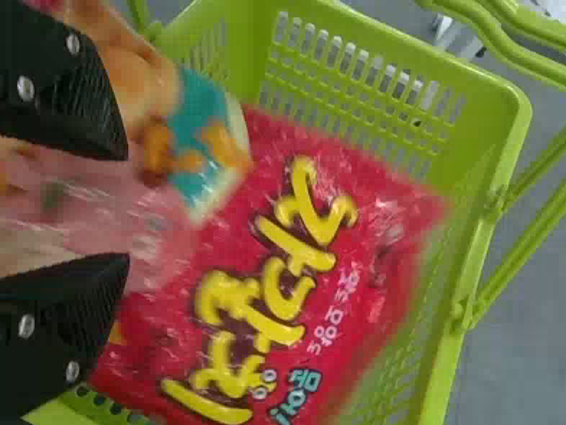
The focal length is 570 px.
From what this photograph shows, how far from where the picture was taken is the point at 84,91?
15.3 centimetres

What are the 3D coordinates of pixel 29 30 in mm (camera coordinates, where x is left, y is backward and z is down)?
(57, -131, -41)

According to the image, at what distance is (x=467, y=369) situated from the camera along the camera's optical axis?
132.9cm

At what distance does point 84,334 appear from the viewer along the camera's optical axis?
0.487 feet

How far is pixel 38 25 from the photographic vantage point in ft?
0.441

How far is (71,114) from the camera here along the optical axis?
146mm

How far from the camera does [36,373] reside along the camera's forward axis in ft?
0.437

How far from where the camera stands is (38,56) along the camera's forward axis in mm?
134

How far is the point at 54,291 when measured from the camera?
0.140 meters

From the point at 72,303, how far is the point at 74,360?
0.015 m

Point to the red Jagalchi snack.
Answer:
[288, 294]

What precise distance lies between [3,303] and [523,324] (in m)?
1.498

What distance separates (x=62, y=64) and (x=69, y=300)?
0.191ft

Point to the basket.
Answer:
[497,137]

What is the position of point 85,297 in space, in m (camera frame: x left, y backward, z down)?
(0.050, -0.147, 0.022)
